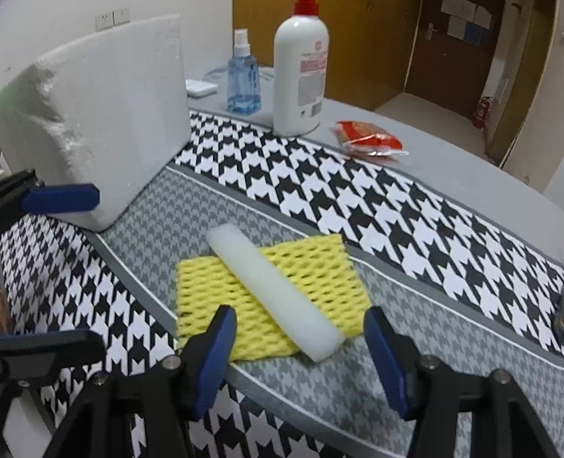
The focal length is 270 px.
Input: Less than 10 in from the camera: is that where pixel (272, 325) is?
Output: Yes
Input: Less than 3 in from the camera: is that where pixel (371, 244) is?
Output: No
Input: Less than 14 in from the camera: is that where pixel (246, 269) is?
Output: Yes
